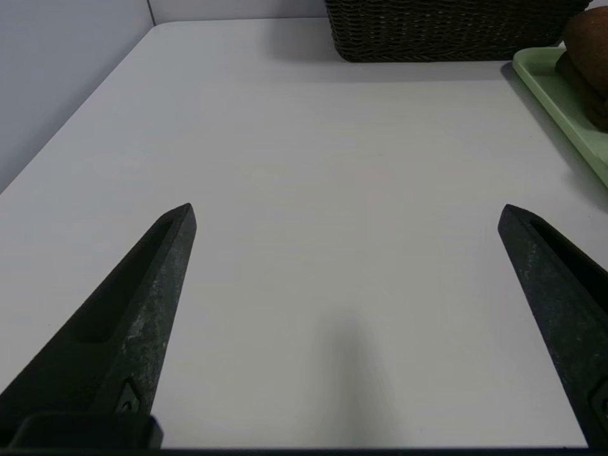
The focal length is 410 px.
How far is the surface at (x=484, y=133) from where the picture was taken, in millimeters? 329 millimeters
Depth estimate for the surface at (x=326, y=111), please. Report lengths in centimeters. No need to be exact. 37 centimeters
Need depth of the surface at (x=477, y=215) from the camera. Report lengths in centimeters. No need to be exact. 26 centimeters
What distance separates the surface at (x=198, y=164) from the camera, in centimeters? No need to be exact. 32 centimeters
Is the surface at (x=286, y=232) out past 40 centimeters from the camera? no
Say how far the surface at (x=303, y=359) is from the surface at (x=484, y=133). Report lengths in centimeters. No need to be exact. 24 centimeters
